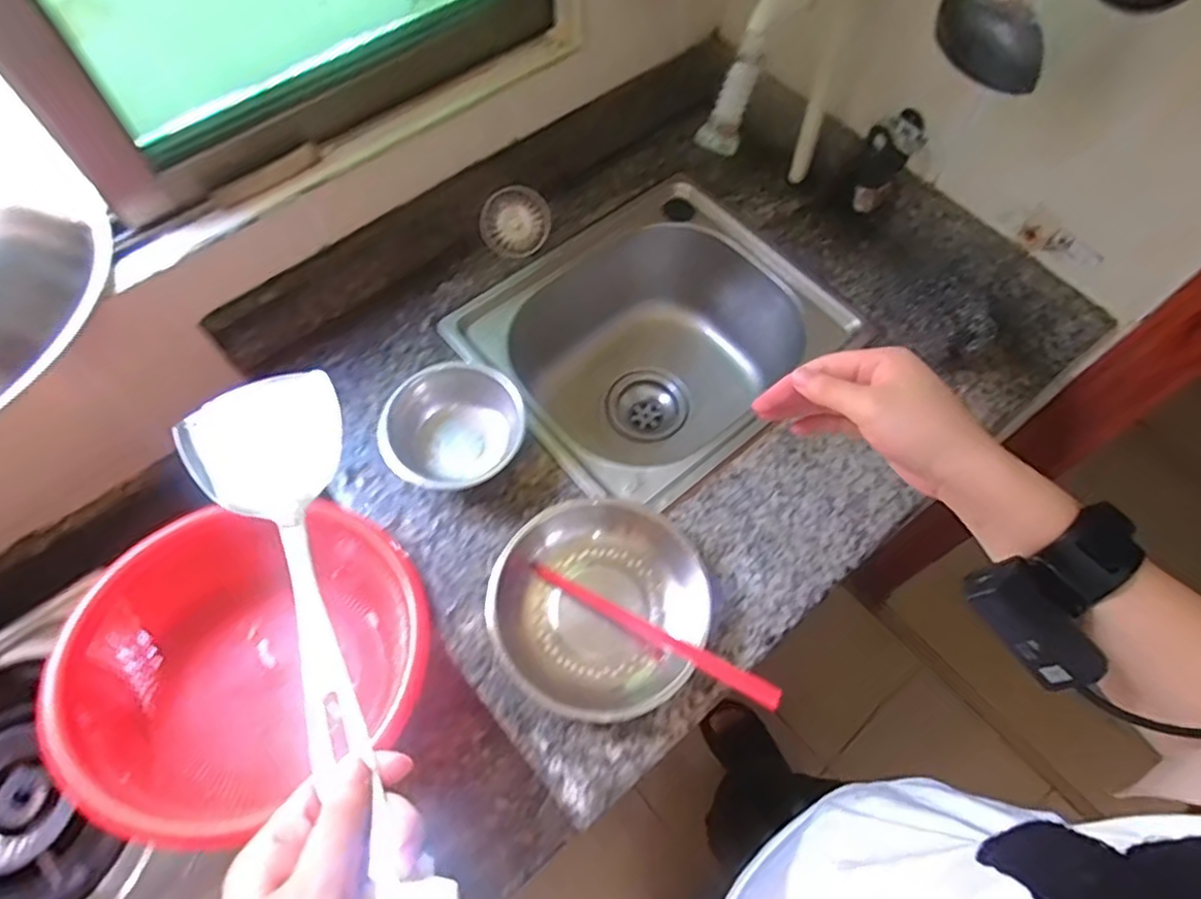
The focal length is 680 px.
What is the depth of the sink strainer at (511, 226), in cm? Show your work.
Edges: (515, 184), (515, 259)
Physical span ≈ 8.8 cm
Apparent span = 259 - 184 = 75 px
Distance from the camera = focal length * physical span / apparent span = 680 * 8.8 / 75 = 79.8 cm
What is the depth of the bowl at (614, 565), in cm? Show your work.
Edges: (484, 611), (712, 611)
Physical span ≈ 20.1 cm
Apparent span = 712 - 484 = 228 px
Distance from the camera = focal length * physical span / apparent span = 680 * 20.1 / 228 = 59.9 cm
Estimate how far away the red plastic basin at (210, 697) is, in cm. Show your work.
Edges: (41, 674), (425, 674)
Physical span ≈ 33.4 cm
Apparent span = 425 - 41 = 384 px
Distance from the camera = focal length * physical span / apparent span = 680 * 33.4 / 384 = 59.1 cm
